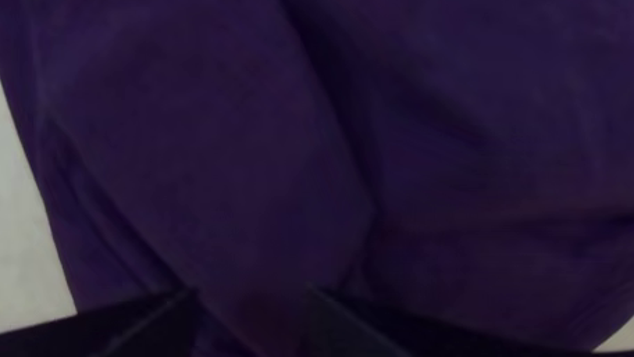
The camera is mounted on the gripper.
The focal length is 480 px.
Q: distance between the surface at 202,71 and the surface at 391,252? 8.1 cm
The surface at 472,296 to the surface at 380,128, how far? 7.0 cm
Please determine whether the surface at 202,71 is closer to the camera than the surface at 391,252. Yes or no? Yes
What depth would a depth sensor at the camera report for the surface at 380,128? 13.1 cm
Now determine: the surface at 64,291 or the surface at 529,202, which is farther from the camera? The surface at 64,291
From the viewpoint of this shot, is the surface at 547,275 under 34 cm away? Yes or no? Yes
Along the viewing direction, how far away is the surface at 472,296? 15.7 cm
